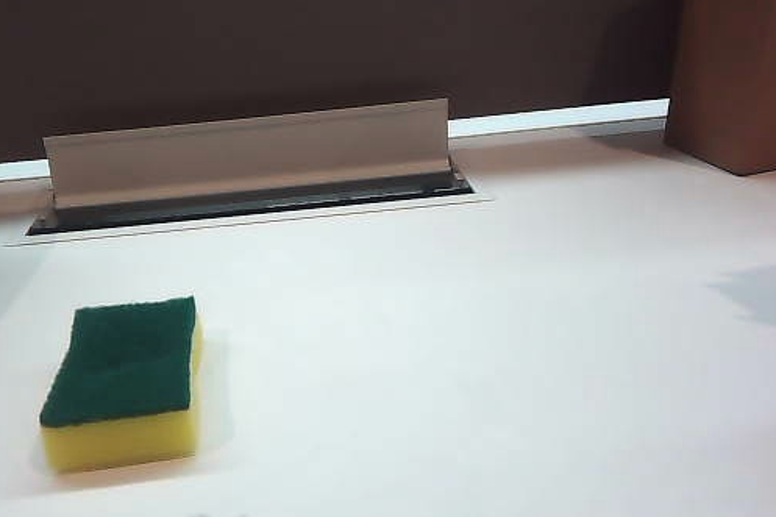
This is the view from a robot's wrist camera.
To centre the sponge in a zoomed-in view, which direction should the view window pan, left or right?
Left

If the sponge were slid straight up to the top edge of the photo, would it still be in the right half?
No

